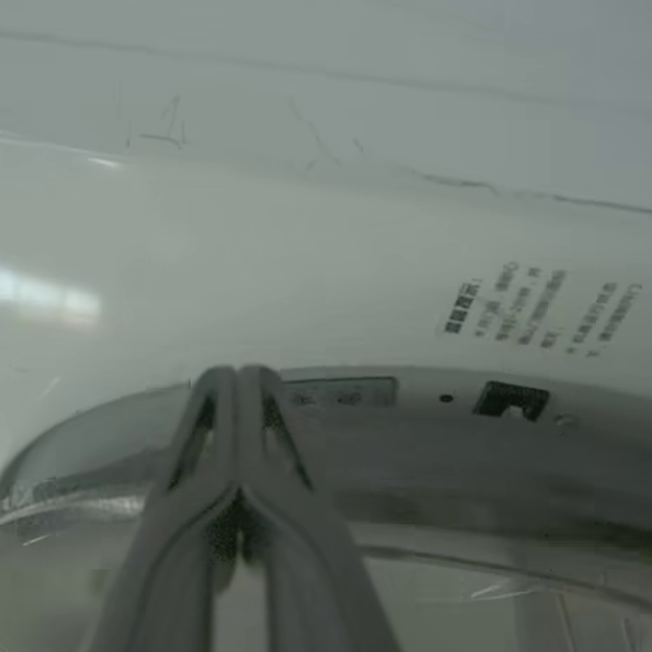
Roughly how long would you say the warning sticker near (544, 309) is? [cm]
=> Approximately 4.7 centimeters.
